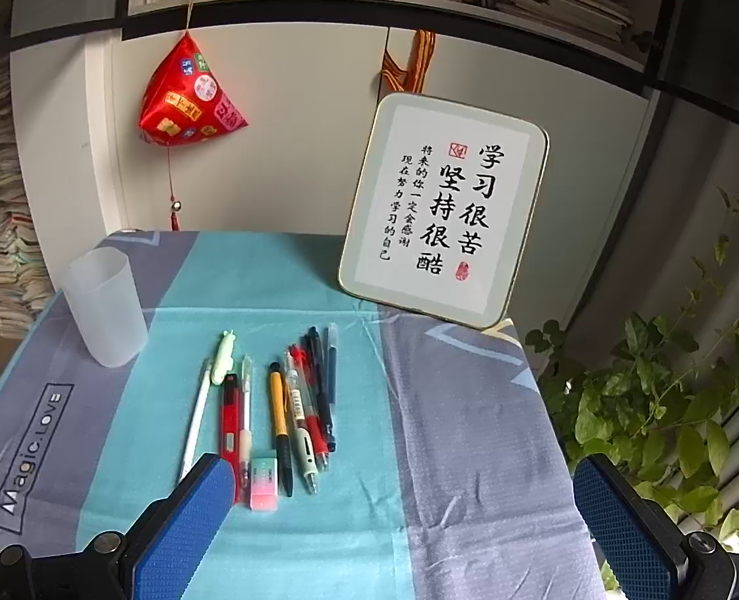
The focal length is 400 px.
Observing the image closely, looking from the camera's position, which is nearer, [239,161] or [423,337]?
[423,337]

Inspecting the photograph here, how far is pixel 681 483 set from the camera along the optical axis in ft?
1.479

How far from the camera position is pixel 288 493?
26.6 cm

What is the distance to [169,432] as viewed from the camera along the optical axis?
11.79 inches

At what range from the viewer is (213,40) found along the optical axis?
1.858 feet

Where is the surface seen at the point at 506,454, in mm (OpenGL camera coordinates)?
(117, -132, -314)

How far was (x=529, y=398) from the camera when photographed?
1.200 ft

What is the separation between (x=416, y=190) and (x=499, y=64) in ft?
1.251

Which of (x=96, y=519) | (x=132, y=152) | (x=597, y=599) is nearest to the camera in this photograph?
(x=597, y=599)

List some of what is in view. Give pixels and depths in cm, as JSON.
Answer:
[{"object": "framed calligraphy board", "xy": [447, 210], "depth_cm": 42.7}, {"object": "frosted plastic cup", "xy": [105, 306], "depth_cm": 30.9}, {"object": "leafy plant", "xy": [656, 403], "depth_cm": 44.0}, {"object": "red pyramid ornament", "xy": [189, 100], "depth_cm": 53.4}]

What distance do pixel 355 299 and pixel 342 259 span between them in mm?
48

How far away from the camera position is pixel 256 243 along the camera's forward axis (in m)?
0.549

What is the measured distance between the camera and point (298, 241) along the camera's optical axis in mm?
563

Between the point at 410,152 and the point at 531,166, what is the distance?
0.436 feet

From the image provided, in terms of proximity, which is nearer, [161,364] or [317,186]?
[161,364]

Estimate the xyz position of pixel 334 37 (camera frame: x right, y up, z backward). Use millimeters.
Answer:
(-69, 446, -579)

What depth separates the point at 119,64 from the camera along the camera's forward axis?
1.862 feet

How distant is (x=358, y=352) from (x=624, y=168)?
0.707 meters
